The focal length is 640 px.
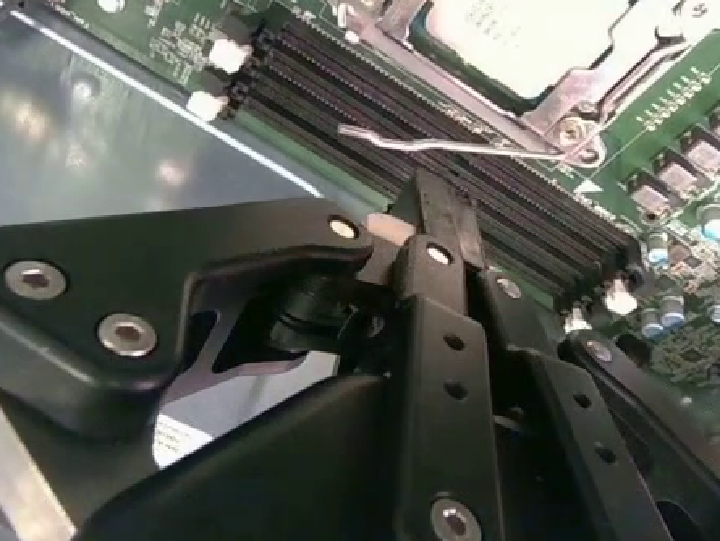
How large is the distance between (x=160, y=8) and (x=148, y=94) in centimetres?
2.8

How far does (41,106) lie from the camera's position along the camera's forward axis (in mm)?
186

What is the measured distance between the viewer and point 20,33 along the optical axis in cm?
19.6

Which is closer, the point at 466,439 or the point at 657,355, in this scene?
the point at 466,439

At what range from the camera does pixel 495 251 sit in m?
0.23

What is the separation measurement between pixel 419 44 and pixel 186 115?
82 mm

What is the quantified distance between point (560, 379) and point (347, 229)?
0.145 ft

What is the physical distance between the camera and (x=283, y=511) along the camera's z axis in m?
0.07

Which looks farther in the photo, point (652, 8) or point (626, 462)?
point (652, 8)

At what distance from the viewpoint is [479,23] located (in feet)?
0.54

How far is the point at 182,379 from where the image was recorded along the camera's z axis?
9.5 cm

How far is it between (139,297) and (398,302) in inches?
1.62

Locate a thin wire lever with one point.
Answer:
[416, 143]

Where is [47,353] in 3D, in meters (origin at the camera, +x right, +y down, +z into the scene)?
(-0.032, 0.008, 0.067)

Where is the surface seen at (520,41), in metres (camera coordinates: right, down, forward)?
(0.043, -0.061, 0.166)

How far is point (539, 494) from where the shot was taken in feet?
0.27

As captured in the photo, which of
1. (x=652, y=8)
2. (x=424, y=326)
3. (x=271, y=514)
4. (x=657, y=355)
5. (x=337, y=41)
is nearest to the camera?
(x=271, y=514)

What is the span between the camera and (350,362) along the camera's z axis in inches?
4.38
